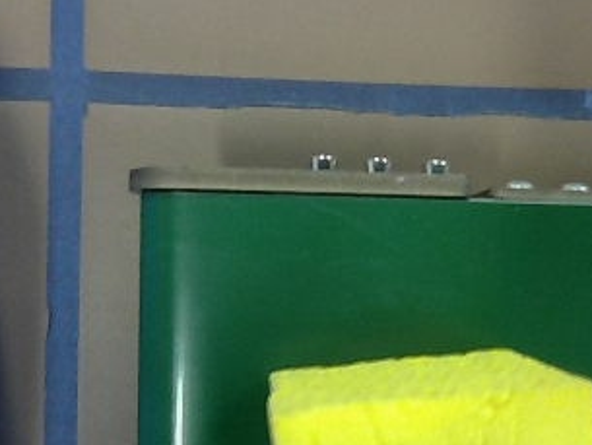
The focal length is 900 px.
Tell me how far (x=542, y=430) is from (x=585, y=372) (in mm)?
57

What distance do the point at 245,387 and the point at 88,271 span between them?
0.294 feet

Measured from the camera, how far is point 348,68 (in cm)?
28.4

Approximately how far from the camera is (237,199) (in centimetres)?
21.4

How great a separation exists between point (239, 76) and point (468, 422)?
15.4 cm

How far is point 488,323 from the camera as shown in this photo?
0.703ft

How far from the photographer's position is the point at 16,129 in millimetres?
282

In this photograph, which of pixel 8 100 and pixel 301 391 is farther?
pixel 8 100

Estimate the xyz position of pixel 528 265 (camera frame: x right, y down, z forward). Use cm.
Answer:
(5.7, 1.0, 21.5)

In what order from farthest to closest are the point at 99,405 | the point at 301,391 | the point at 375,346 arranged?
the point at 99,405
the point at 375,346
the point at 301,391

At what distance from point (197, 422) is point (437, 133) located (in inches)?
4.90

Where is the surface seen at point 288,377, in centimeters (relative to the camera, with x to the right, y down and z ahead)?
(-0.2, 3.5, 20.1)

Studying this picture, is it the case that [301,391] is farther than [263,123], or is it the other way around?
[263,123]

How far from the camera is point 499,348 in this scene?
21.4cm

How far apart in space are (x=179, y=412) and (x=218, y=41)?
0.123 metres

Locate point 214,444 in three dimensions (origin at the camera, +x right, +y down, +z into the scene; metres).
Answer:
(-0.019, 0.052, 0.212)

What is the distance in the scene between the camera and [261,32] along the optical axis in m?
0.284

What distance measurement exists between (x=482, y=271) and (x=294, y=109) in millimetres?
95

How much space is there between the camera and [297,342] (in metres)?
0.213

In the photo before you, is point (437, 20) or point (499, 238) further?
point (437, 20)

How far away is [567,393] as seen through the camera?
0.537ft

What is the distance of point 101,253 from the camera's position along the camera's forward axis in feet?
0.924

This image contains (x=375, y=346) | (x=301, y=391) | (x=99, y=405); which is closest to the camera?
(x=301, y=391)
